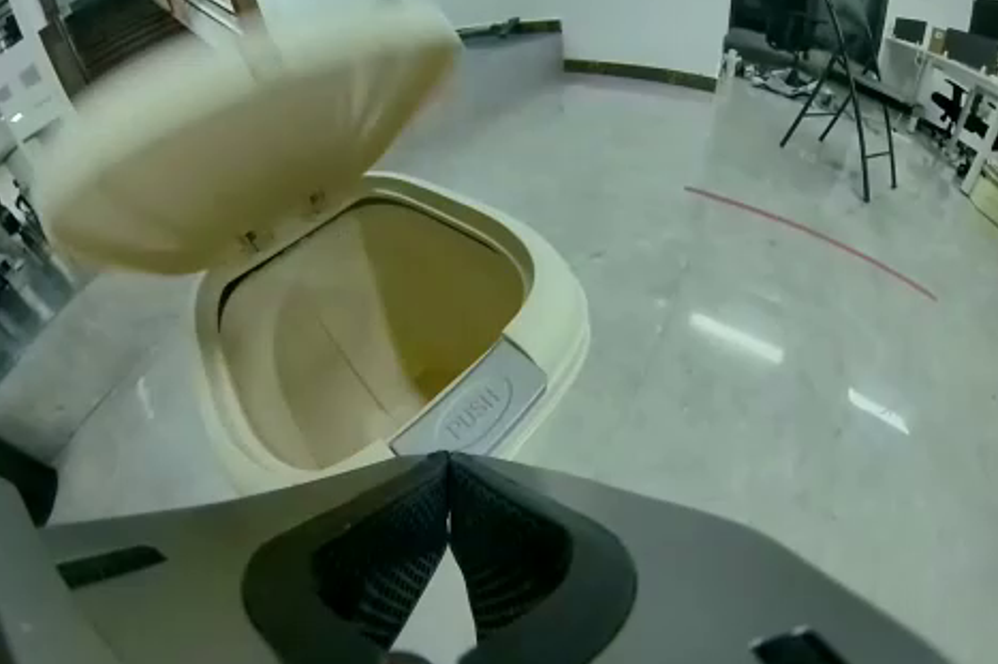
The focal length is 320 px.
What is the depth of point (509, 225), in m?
0.20
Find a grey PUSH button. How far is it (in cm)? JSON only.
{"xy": [492, 396], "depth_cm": 13.1}
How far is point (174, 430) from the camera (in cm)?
57.3
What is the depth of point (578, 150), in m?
1.07
